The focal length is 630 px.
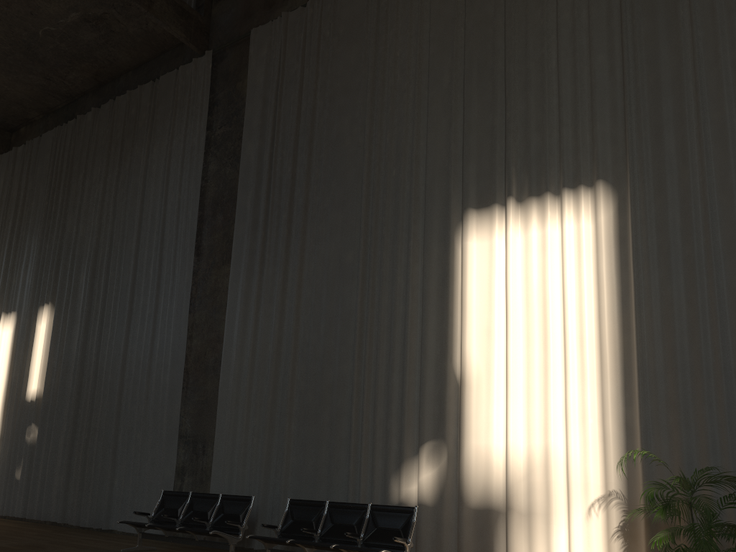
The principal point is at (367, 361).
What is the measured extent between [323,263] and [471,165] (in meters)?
2.50

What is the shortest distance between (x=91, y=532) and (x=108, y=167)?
7186 millimetres

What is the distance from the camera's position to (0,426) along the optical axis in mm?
13403

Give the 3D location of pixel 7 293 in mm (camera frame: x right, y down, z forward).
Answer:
(-8119, -1527, 14228)

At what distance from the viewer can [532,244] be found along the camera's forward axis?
7313 mm

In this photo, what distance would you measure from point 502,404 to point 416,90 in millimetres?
4513

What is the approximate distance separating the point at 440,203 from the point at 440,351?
1957 millimetres

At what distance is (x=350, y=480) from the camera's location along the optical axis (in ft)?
26.6

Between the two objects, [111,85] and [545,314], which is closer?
[545,314]

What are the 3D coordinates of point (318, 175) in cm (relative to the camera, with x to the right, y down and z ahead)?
(-74, -279, 947)

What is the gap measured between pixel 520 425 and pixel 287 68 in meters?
7.03

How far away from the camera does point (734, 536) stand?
16.6 ft

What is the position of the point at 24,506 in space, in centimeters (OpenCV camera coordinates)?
(-672, 283, 1235)

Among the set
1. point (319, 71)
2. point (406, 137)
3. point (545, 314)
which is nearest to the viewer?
point (545, 314)

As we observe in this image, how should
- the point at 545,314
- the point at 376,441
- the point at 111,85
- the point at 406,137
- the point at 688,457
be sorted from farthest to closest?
the point at 111,85 → the point at 406,137 → the point at 376,441 → the point at 545,314 → the point at 688,457

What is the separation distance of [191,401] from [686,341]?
7400 mm

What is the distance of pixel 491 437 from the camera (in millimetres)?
7161

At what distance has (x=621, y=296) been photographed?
668 cm

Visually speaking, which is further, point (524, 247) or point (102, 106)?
point (102, 106)

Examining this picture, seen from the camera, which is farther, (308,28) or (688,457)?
(308,28)

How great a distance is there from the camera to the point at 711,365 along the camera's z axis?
6051 millimetres

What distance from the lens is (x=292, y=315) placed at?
9183 millimetres

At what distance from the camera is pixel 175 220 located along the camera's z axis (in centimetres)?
1120
